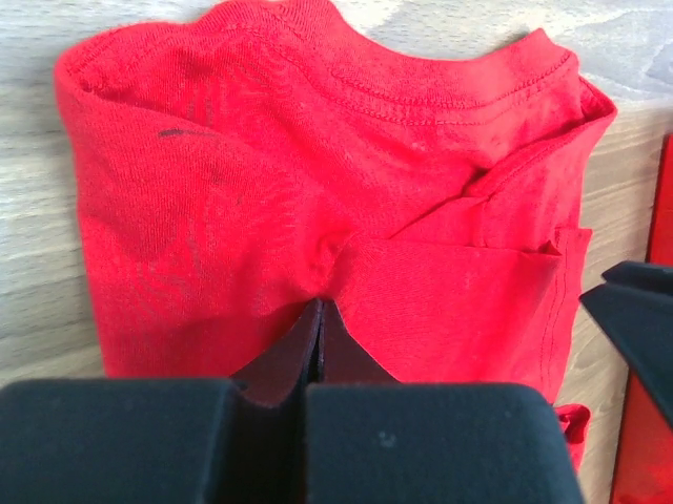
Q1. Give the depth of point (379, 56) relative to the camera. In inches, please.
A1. About 5.7 inches

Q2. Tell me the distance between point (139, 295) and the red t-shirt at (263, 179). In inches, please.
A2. About 1.9 inches

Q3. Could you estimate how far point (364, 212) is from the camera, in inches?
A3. About 6.1 inches

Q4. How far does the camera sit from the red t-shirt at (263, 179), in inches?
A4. About 4.9 inches

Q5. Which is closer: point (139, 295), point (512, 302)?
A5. Point (139, 295)

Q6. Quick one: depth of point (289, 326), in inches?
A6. About 5.6 inches

